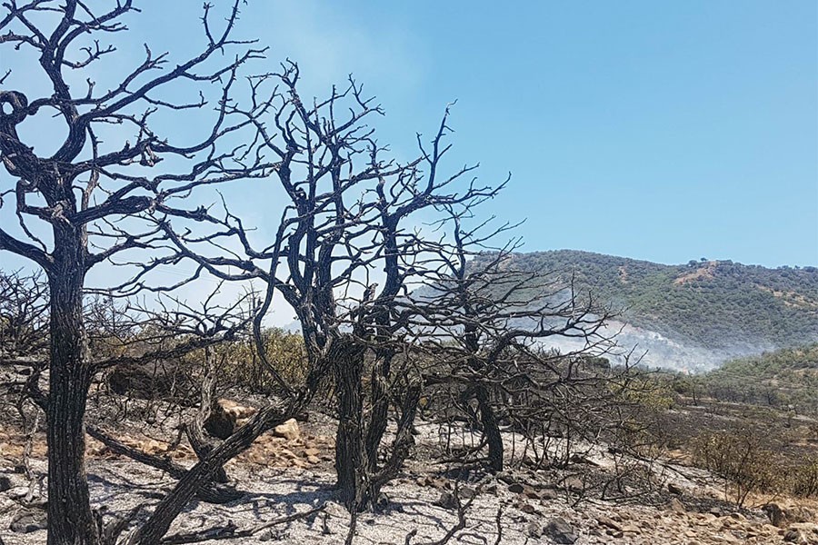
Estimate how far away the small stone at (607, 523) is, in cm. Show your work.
Edge pixels: (596, 518), (621, 528)
Physical size ≈ 26.1 cm
Size in pixels = √((621 − 596)² + (528 − 518)²) = 27 px
Focal length ≈ 650 px
Distance = focal length × physical size ÷ size in pixels = 650 × 26.1 ÷ 27 = 628.3 cm
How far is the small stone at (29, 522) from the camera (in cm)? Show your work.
Edge pixels: (9, 524), (46, 525)
Physical size ≈ 27.2 cm
Size in pixels = √((46 − 9)² + (525 − 524)²) = 37 px
Distance = focal length × physical size ÷ size in pixels = 650 × 27.2 ÷ 37 = 477.8 cm
